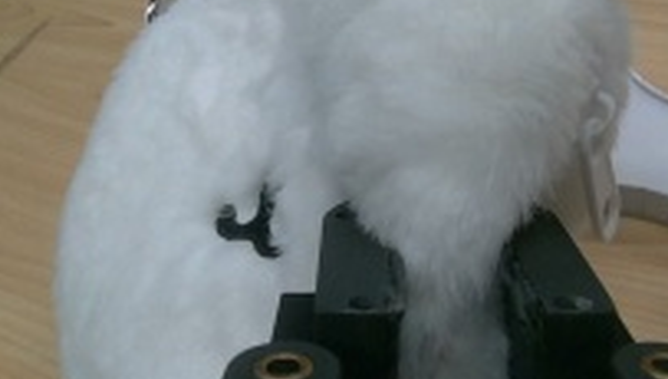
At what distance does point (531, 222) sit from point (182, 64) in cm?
8.1

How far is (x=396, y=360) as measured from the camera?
77 mm

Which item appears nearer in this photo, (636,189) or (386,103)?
(386,103)

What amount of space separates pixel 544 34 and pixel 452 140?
0.018m

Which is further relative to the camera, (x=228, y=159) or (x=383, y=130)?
(x=228, y=159)

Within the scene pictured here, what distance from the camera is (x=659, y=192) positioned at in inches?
9.75

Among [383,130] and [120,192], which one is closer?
[383,130]

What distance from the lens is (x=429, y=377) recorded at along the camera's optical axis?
0.087 m

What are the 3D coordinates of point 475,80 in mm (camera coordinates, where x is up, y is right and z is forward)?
(13, 18, 88)

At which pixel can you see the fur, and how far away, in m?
(406, 120), 0.089 m

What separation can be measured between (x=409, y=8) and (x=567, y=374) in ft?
0.164

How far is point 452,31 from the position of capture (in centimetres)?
9.1

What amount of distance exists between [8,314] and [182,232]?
22.3cm

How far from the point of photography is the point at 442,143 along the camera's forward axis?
0.288ft

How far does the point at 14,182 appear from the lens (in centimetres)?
36.9

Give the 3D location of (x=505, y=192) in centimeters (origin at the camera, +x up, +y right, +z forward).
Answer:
(0.0, 2.1, 8.7)

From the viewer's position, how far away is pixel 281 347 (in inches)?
2.88

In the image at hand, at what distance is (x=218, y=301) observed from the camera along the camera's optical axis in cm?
11.9
